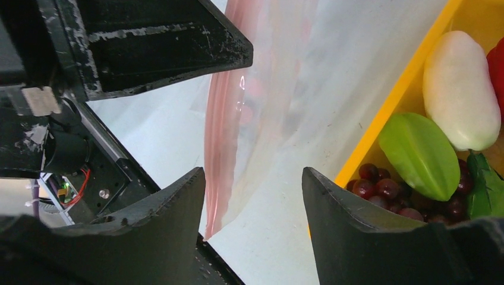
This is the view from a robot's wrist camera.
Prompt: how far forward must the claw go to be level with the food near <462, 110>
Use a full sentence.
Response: Depth-wise, along the approach, the food near <462, 110> lies in front of the fingers by 10.1 cm.

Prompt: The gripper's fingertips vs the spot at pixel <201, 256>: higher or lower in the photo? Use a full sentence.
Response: In the photo, the gripper's fingertips appear higher than the spot at pixel <201, 256>.

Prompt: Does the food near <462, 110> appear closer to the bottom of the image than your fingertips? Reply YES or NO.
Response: NO.

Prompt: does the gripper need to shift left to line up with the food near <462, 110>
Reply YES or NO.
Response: NO

